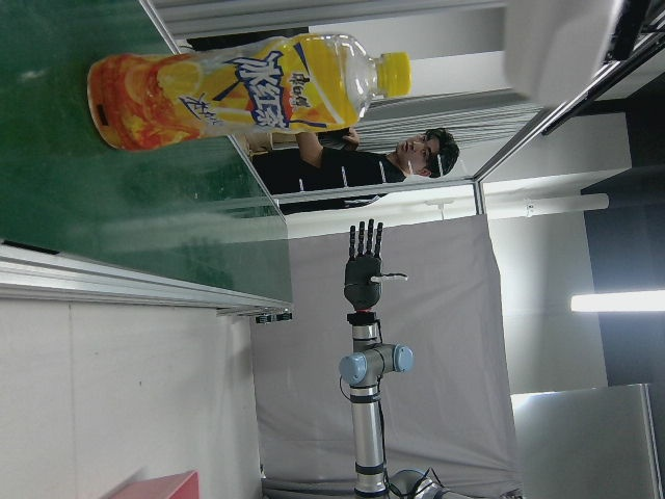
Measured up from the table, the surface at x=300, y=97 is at 141 mm.
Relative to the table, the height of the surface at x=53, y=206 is 0 mm.
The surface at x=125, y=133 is 17 mm above the table.
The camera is 158 mm above the table.
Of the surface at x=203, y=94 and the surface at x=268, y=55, the surface at x=268, y=55 is higher.
